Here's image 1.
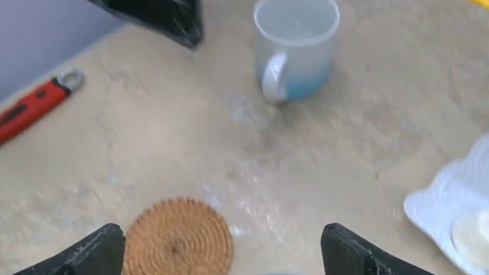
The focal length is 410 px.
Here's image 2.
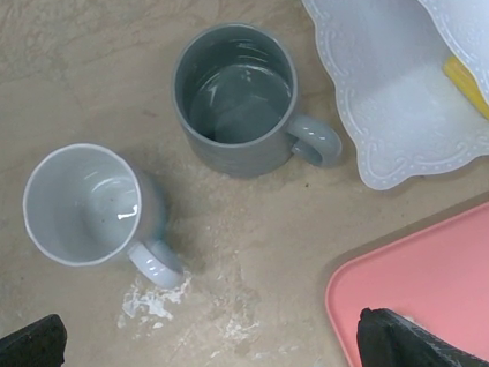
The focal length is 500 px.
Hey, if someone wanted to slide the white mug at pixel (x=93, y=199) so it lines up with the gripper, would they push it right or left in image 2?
Right

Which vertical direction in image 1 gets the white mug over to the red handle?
Down

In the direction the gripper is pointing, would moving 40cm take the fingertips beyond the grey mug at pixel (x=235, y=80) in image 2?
Yes

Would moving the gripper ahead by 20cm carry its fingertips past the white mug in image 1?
No

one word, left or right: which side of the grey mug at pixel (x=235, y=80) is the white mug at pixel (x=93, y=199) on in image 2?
Left

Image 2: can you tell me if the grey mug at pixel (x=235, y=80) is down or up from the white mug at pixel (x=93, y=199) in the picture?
Up

